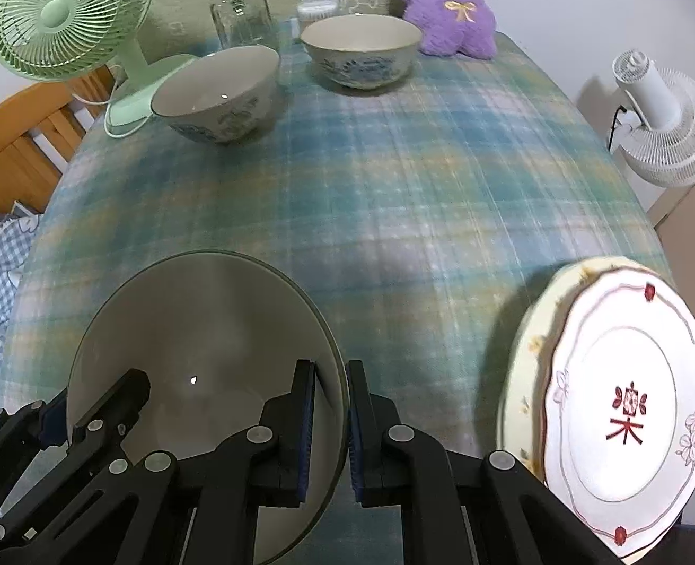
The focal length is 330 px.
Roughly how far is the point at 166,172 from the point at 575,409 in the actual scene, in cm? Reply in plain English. Going straight from the point at 166,172 to the point at 575,409 covers 38 cm.
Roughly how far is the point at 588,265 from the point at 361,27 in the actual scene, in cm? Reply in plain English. Going straight from the point at 588,265 to the point at 361,27 covers 33 cm.
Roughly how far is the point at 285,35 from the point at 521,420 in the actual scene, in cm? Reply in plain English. Going straight from the point at 285,35 to the point at 521,420 covers 55 cm.
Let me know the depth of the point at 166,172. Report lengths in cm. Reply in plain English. The z-distance from the camera to the point at 166,172 is 28 cm.
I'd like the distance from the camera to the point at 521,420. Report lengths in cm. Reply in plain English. In camera coordinates, the point at 521,420 has a depth of 13 cm.
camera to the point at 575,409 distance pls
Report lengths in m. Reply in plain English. Looking through the camera, the point at 575,409 is about 0.14 m away.
